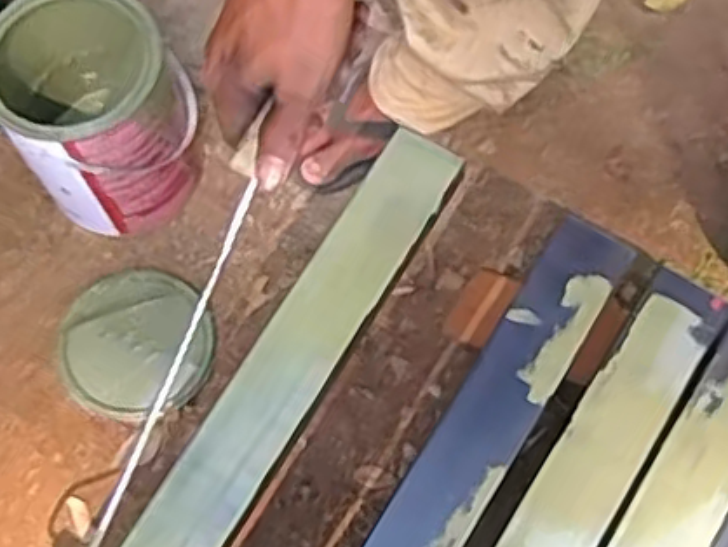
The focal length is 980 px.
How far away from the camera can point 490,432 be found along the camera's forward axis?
661mm

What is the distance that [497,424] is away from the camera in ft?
2.176

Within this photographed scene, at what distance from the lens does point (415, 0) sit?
938mm

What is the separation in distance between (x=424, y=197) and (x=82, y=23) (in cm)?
46.1

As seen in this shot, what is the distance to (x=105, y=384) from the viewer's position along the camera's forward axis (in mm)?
975

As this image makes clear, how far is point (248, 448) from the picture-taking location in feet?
2.207

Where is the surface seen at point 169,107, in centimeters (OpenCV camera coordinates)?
(-18.3, -15.5, 96.0)

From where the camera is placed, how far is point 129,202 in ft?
3.239

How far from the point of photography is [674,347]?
2.215 feet

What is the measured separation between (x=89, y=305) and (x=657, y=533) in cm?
62.0

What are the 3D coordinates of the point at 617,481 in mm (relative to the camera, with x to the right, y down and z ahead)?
(171, 140, 645)

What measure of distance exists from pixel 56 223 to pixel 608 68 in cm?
61.8

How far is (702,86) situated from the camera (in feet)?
3.581

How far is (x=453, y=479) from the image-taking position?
0.650 m

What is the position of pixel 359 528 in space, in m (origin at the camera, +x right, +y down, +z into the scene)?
(-0.003, 0.241, 0.910)
